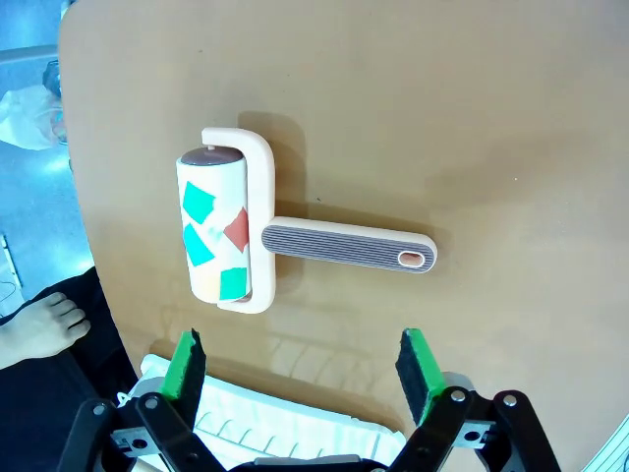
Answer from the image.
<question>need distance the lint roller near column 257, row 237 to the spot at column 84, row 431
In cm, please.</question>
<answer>The distance is about 17.3 centimetres.</answer>
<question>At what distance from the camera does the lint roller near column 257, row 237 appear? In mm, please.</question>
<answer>I'd estimate 236 millimetres.</answer>
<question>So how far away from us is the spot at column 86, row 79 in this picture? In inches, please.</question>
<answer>Somewhere near 10.1 inches.</answer>
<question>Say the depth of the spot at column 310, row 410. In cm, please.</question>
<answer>Maybe 32.6 centimetres.</answer>
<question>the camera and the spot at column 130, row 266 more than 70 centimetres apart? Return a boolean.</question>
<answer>false</answer>
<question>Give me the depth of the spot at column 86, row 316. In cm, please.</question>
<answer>55.4 centimetres, roughly.</answer>
